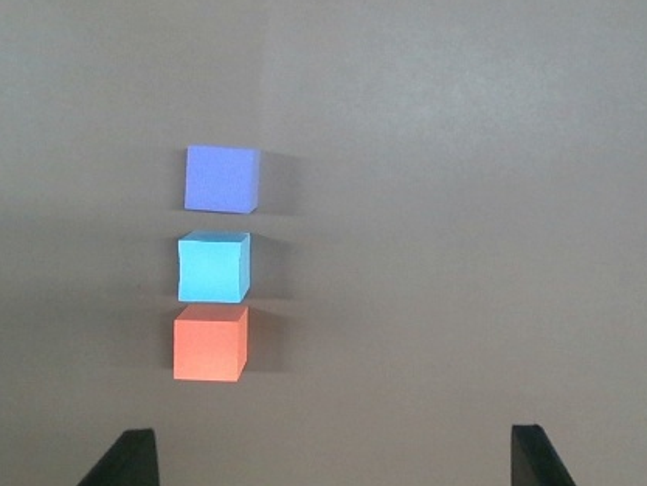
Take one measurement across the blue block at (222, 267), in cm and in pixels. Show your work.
True size ≈ 6.5 cm
Endpoints: (179, 267), (249, 267)
Apparent size = 249 − 179 = 70 px
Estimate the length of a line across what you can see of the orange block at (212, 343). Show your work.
True size ≈ 6.9 cm
Endpoints: (174, 343), (247, 343)
Apparent size = 247 − 174 = 73 px
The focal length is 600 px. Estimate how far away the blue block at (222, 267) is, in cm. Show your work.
Distance from the camera = focal length × true size / apparent size = 600 × 6.5 / 70 = 55.7 cm
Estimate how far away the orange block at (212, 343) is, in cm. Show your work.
Distance from the camera = focal length × true size / apparent size = 600 × 6.9 / 73 = 56.7 cm
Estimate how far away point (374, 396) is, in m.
0.656
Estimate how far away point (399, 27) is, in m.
0.605
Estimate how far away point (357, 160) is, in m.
0.621
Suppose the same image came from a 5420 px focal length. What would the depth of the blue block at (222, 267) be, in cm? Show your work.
Distance from the camera = focal length × true size / apparent size = 5420 × 6.5 / 70 = 503.3 cm
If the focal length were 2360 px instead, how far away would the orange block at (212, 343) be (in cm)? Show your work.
Distance from the camera = focal length × true size / apparent size = 2360 × 6.9 / 73 = 223.1 cm
